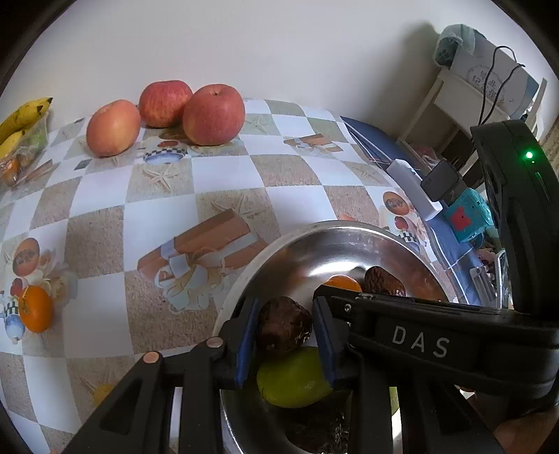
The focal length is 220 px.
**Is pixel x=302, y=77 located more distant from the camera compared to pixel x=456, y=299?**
Yes.

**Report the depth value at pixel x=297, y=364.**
4.0in.

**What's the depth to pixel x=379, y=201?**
9.8in.

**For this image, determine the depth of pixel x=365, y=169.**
11.3in.

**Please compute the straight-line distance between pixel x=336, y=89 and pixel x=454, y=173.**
11.5in.

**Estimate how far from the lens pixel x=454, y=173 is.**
9.1in.

